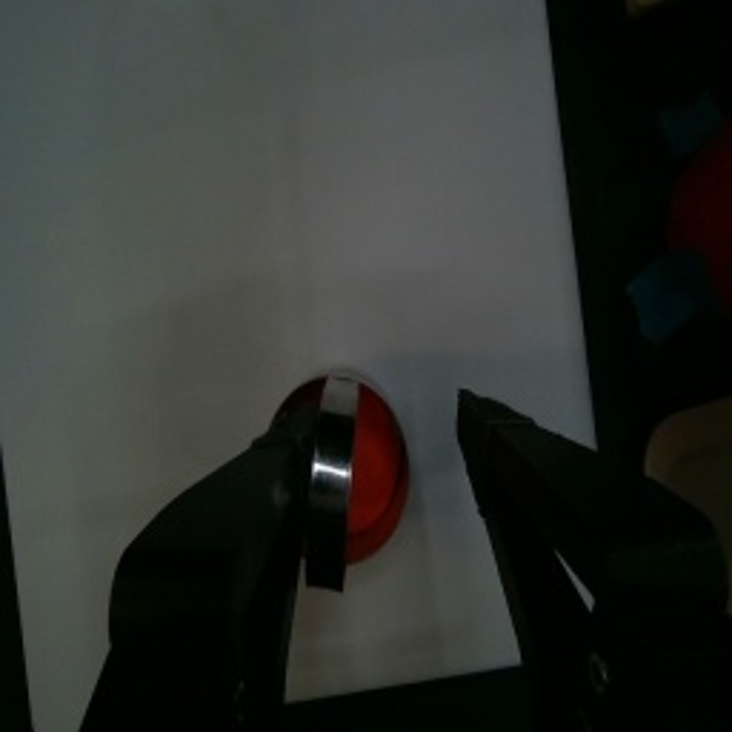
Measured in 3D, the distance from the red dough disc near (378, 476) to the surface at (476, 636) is 67 mm.
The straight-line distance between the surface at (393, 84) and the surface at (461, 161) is 38 mm.
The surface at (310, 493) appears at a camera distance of 130 mm.
